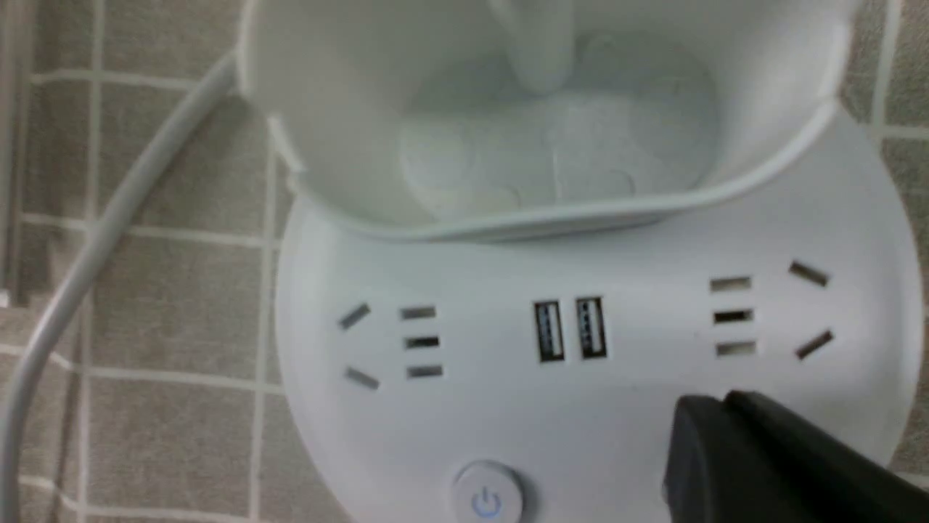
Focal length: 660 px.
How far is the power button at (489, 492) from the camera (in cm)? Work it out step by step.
True size ≈ 1.4 cm
Endpoints: (452, 492), (521, 492)
Size in the image = 521 − 452 = 69 px
Distance from the camera = focal length × true size ÷ size in the image = 660 × 1.4 ÷ 69 = 13.4 cm
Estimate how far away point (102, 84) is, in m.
0.175
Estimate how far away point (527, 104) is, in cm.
13.7
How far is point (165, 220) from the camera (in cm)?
17.7
